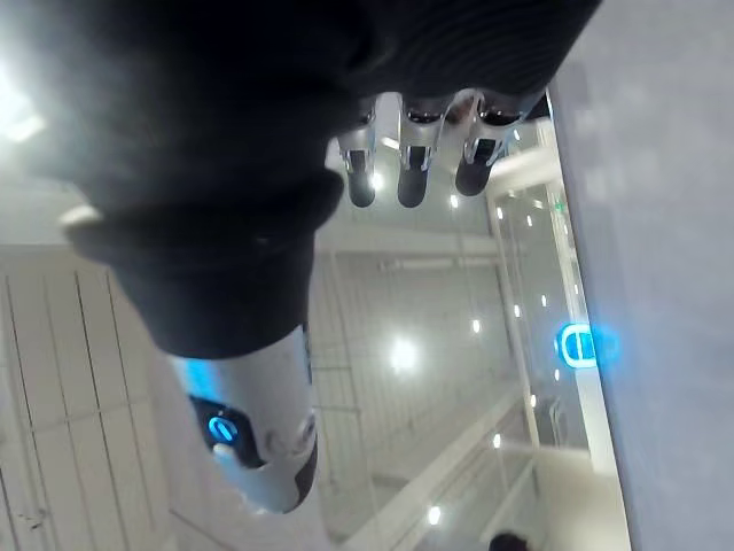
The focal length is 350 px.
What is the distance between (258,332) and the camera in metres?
0.075

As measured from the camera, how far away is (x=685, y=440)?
15.15 inches

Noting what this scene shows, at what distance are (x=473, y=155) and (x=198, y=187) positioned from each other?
0.388 ft

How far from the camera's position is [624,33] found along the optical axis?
376mm

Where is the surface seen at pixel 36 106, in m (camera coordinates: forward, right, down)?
(0.045, -0.043, -0.024)

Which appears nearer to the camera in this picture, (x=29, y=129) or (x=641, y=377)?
(x=29, y=129)

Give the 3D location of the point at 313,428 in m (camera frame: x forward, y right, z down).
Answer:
(0.098, -0.013, 0.040)

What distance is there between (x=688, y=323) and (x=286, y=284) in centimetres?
47.6

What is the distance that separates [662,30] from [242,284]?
52.9cm

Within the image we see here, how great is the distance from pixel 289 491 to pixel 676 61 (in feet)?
1.750

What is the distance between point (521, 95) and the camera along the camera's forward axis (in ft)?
0.246

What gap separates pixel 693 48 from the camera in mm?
347

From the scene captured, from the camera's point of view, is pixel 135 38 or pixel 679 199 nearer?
pixel 135 38

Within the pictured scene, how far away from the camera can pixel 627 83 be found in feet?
1.263

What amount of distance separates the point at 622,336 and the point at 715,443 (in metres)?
0.143

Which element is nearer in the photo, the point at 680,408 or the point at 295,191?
the point at 295,191

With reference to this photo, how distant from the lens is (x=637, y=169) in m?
0.395

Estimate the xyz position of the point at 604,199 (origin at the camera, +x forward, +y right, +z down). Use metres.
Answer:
(0.413, 0.296, -0.107)

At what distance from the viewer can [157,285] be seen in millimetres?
64

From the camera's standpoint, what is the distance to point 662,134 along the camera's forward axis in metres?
0.378

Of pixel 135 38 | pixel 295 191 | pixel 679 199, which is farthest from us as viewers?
pixel 679 199

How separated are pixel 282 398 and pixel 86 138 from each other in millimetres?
66

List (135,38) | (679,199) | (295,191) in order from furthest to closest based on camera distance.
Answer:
(679,199) > (295,191) > (135,38)
